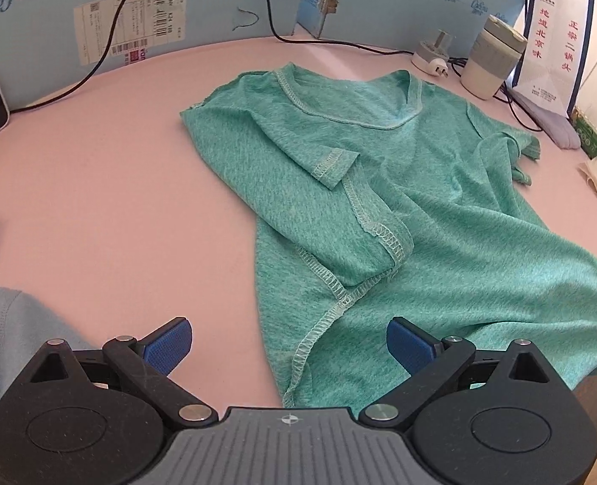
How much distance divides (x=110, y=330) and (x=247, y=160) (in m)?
0.152

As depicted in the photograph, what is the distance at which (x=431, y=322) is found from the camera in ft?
0.635

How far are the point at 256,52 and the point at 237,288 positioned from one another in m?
0.311

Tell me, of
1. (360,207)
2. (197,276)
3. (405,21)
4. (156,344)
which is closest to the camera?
(156,344)

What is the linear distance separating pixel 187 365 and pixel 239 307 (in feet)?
0.149

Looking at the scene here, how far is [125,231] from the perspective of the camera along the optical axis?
18.7 cm

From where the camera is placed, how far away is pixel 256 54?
0.342m

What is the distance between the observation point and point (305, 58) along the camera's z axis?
36.5cm

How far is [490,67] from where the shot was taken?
39.4 centimetres

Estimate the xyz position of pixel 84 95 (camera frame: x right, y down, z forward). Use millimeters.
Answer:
(-221, -154, 249)

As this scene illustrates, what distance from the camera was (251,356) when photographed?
166 mm

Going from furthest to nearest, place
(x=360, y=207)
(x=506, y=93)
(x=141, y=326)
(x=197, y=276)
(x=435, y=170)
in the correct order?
(x=506, y=93) → (x=435, y=170) → (x=360, y=207) → (x=197, y=276) → (x=141, y=326)

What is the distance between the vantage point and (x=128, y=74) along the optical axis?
0.909 ft

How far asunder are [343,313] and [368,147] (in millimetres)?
165

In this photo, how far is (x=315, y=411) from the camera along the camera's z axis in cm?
6.1

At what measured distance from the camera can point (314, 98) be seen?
303 millimetres

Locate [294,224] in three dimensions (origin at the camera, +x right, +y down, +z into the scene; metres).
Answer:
(-0.003, -0.012, 0.210)

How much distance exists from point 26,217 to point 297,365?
0.722 feet

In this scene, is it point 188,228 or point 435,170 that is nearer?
point 188,228

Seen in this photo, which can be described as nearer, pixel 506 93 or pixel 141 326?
pixel 141 326

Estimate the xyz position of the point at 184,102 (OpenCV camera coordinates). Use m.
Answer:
(-0.107, -0.133, 0.267)

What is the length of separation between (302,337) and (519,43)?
538 millimetres

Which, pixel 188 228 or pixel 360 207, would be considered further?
pixel 360 207
